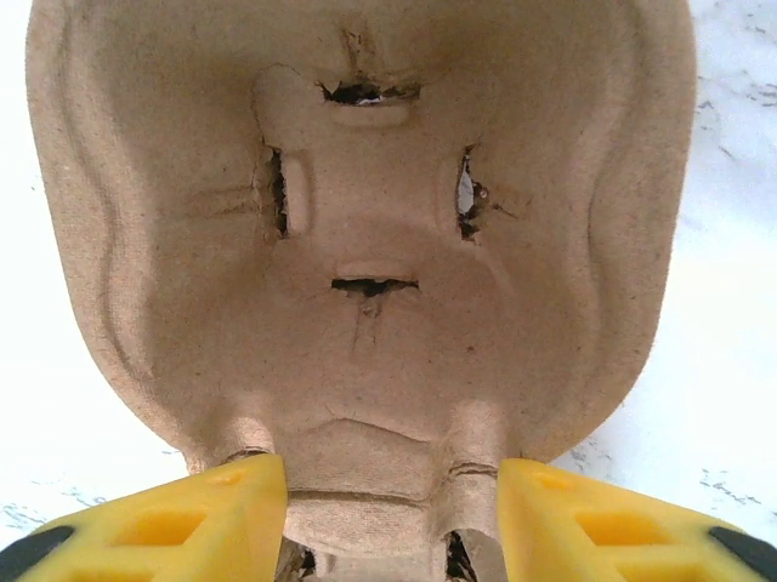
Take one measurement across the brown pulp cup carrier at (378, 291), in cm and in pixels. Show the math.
Physical size: about 10.3 cm
Opposite edges: (69, 291), (663, 291)
Size in pixels = 663 - 69 = 594 px
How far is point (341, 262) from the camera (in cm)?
12.1
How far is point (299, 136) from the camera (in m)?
0.112
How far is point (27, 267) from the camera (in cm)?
16.4
